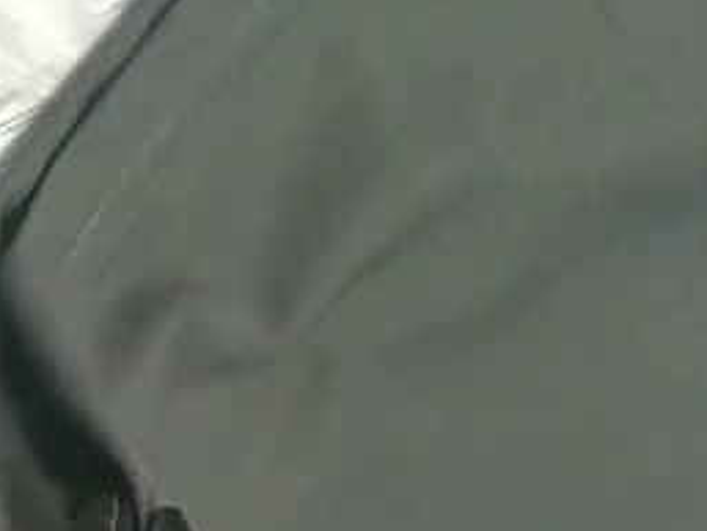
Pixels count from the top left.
distance camera the point at x=515, y=359
[A] 0.082 m
[B] 0.490 m
[C] 0.149 m
[D] 0.270 m
[D] 0.270 m
distance camera the point at x=675, y=323
[A] 0.640 m
[B] 0.306 m
[C] 0.146 m
[D] 0.070 m
[B] 0.306 m
distance camera the point at x=364, y=251
[A] 0.391 m
[B] 0.134 m
[C] 0.229 m
[D] 0.669 m
[C] 0.229 m
distance camera the point at x=111, y=378
[A] 0.317 m
[B] 0.122 m
[C] 0.075 m
[D] 0.196 m
[D] 0.196 m
distance camera the point at x=551, y=64
[A] 0.356 m
[B] 0.709 m
[C] 0.252 m
[D] 0.503 m
[C] 0.252 m
distance camera the point at x=702, y=224
[A] 0.301 m
[B] 0.160 m
[C] 0.567 m
[A] 0.301 m
Tell me the distance between the camera and the point at x=449, y=493.
[A] 0.269 m
[B] 0.141 m
[C] 0.514 m
[A] 0.269 m
Give an estimate of the distance between the point at x=551, y=64 and the point at x=449, y=493.
[A] 0.064 m
[B] 0.040 m
[C] 0.102 m
[C] 0.102 m
